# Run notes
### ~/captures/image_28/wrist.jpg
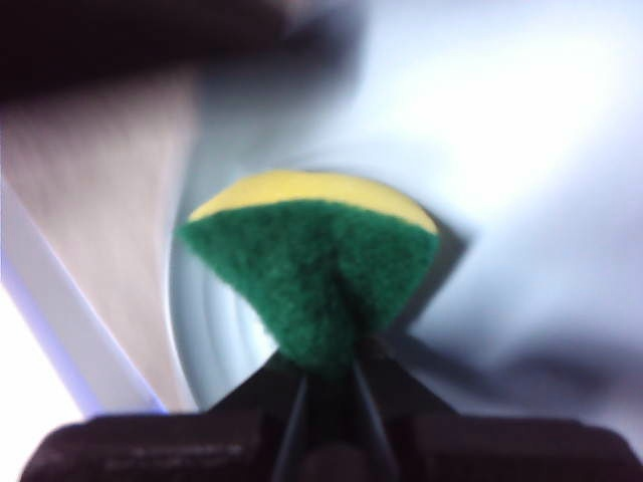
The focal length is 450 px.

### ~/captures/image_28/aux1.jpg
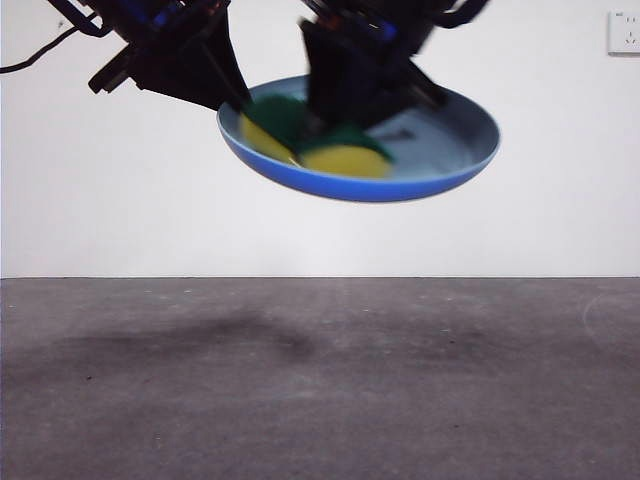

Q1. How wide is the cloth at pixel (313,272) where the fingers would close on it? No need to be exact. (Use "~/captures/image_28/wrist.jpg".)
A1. Best guess: 0.05 metres.

